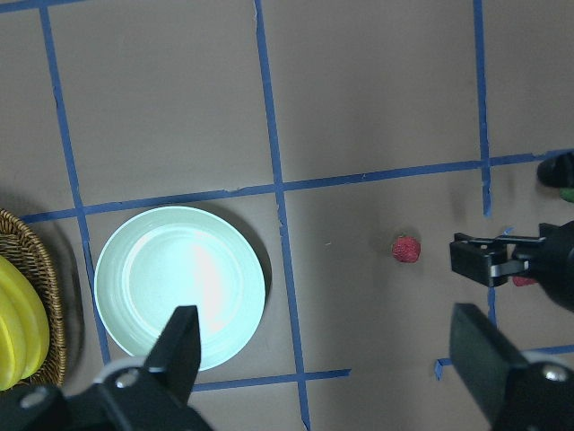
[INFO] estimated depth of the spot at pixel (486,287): 50.1 centimetres.
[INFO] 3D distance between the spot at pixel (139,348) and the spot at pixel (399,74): 43.7 centimetres.
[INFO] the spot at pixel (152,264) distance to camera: 49.7 centimetres.
